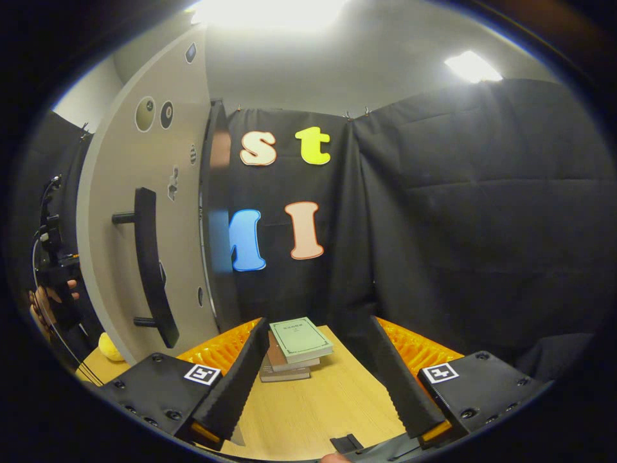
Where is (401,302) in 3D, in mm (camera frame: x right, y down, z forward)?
(397, 346, 767)

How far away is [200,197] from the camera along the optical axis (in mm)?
376

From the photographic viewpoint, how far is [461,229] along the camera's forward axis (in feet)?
1.88

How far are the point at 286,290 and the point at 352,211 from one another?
21.07 inches

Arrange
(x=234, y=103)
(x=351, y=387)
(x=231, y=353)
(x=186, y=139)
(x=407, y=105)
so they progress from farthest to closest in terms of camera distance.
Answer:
(x=234, y=103), (x=407, y=105), (x=351, y=387), (x=186, y=139), (x=231, y=353)

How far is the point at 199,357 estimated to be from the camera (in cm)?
7.9

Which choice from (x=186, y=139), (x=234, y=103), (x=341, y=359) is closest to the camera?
(x=186, y=139)

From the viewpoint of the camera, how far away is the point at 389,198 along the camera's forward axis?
0.85 metres

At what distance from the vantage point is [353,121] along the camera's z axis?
1.03 metres

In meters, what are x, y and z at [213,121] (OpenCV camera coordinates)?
(-0.225, -0.294, 0.378)

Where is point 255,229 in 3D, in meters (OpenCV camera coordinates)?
(-0.232, -0.012, 0.872)

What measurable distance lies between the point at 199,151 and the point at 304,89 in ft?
3.63

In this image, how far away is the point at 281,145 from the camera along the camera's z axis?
3.102ft

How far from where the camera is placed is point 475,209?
523 millimetres

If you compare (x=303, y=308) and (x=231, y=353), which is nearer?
(x=231, y=353)

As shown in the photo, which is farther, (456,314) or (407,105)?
(407,105)

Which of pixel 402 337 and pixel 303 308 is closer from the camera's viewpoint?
pixel 402 337

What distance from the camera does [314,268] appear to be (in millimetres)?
947

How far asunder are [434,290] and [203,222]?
2.616 feet

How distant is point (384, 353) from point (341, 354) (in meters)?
0.63

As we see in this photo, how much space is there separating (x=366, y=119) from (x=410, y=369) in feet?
3.96

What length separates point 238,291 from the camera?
2.724 ft

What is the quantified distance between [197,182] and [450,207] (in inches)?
30.63
